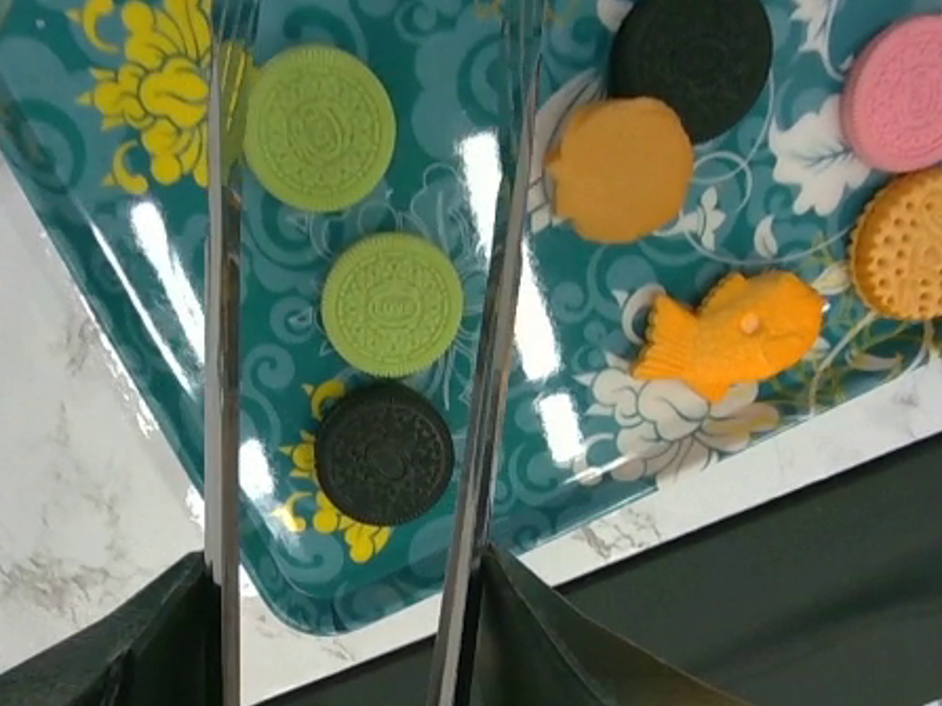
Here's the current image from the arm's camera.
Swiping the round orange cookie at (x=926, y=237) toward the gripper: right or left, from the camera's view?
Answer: Left
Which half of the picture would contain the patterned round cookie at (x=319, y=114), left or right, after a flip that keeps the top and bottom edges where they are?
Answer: Right
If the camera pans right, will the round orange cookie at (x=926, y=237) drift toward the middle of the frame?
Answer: Yes
